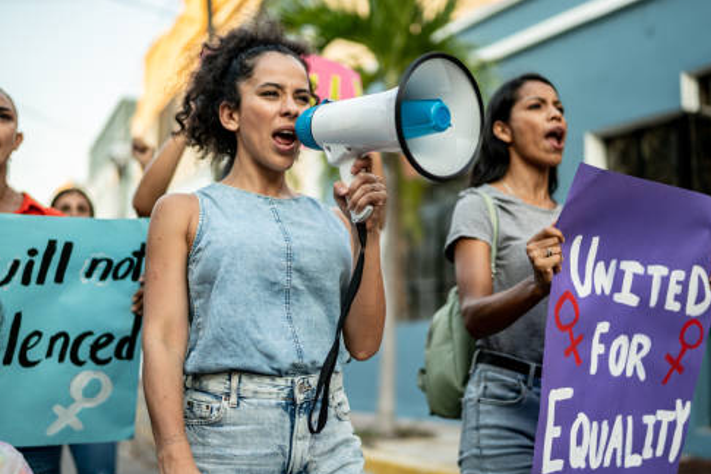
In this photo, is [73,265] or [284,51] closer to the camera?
[284,51]

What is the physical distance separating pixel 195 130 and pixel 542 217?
993 mm

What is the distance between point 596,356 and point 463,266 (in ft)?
1.35

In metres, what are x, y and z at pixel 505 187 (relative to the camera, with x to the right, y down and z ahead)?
(0.44, -0.14, 2.56)

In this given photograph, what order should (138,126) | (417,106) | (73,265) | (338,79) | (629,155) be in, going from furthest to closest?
(138,126) > (629,155) > (338,79) > (73,265) > (417,106)

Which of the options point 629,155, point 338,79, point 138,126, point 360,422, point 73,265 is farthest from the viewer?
point 138,126

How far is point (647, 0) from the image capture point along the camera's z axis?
7005 millimetres

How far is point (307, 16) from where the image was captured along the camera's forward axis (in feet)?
25.3

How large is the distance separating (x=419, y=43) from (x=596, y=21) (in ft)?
5.10

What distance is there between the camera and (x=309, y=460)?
190 cm

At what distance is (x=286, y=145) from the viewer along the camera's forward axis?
203 centimetres

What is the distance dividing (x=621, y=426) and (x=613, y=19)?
5.72 m

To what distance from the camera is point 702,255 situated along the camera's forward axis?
2.55 meters

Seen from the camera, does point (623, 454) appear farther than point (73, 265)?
No

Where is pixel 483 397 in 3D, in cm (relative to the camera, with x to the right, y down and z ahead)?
(34, 42, 233)

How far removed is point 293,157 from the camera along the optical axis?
6.79 ft

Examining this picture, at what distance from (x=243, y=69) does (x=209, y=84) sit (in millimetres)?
149

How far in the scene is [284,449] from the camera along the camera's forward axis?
6.04 ft

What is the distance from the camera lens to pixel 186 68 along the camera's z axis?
2.67 meters

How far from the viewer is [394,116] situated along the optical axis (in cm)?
175

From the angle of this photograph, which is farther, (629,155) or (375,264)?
(629,155)

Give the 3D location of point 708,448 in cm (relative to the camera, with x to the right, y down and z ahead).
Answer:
(250, 149, 620)

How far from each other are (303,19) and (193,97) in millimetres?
5711
